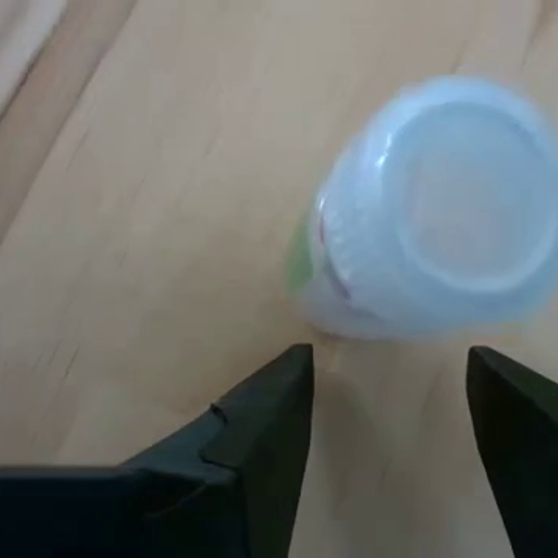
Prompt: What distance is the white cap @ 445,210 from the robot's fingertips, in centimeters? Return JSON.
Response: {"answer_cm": 5.8}

